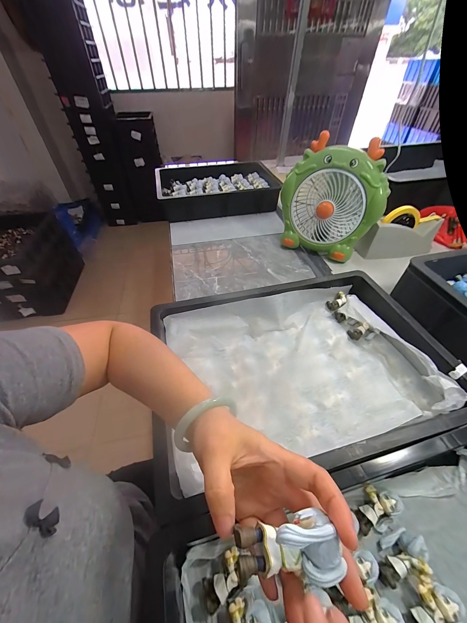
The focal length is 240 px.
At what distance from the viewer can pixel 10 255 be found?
50.25 inches

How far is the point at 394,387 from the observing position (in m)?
0.373

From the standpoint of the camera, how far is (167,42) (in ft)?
5.285

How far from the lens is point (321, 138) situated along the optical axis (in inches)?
20.97

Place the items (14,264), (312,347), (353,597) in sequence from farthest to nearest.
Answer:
(14,264)
(312,347)
(353,597)

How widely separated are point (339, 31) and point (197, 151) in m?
1.311

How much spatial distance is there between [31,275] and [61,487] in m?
1.530

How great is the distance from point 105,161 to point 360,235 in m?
2.138

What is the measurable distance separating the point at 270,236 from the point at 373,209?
30.0 centimetres

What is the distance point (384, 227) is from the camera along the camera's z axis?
0.623m

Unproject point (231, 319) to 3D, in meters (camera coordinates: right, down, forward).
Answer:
(-0.003, 0.016, 0.456)

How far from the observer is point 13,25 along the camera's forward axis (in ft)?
4.471

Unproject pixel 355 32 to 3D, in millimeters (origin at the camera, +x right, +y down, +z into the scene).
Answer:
(860, -1965, 1657)

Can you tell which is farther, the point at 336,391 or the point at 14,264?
the point at 14,264

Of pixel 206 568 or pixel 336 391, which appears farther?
pixel 336 391

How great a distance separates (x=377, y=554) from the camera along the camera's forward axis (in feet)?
0.897

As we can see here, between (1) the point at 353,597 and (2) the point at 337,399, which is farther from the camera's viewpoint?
(2) the point at 337,399

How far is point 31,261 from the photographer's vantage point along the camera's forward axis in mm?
1322

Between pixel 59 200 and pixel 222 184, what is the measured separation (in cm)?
193.0

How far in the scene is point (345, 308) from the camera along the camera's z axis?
0.460 m

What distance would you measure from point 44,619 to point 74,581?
1.8 centimetres

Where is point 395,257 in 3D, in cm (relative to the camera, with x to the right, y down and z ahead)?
(47.5, -15.9, 68.8)

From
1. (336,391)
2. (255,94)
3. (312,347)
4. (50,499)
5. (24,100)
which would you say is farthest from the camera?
(255,94)
